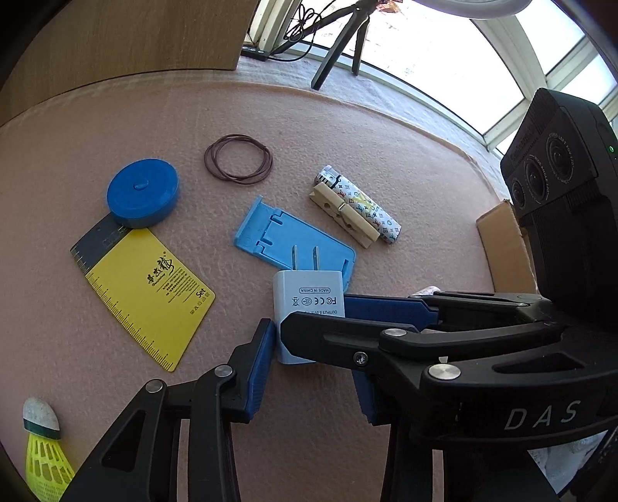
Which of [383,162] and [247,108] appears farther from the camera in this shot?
[383,162]

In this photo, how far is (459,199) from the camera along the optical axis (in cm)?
29.7

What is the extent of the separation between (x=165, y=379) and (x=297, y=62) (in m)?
0.45

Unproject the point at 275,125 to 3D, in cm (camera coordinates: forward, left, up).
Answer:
(19.7, 3.3, 13.1)

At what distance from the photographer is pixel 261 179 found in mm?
163

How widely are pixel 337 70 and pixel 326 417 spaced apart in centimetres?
51.7

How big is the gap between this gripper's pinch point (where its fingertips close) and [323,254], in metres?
0.05

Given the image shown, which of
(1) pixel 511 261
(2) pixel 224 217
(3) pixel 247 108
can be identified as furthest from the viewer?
(1) pixel 511 261

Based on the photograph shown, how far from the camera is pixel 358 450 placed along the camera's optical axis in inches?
4.51

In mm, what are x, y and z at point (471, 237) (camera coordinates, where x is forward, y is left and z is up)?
(268, -219, 35)

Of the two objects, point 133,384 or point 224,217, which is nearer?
point 133,384

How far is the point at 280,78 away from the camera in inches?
9.80

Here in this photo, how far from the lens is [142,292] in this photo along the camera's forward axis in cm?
10.5

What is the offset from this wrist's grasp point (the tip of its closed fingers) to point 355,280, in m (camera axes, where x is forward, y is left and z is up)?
(0.032, -0.032, 0.023)

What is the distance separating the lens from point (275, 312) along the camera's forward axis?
11.5cm

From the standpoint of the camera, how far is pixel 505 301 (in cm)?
9.6

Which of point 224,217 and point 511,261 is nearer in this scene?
point 224,217

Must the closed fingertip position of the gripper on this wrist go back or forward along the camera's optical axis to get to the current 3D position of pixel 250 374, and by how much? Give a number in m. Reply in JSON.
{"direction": "back", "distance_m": 0.054}

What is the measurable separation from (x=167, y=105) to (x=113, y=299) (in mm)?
185

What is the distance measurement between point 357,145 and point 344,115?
0.200 ft

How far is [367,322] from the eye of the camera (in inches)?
3.20

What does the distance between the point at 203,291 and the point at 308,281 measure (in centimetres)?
5.8

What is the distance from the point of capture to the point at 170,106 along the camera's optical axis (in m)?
0.16

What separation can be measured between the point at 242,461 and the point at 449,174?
0.43 metres

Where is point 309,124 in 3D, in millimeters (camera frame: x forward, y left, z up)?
(218, 0, 146)

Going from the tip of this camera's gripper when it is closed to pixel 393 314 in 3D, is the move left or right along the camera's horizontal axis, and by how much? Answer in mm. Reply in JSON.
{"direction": "right", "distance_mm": 45}

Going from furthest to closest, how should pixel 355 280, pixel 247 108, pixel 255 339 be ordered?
pixel 247 108 → pixel 355 280 → pixel 255 339
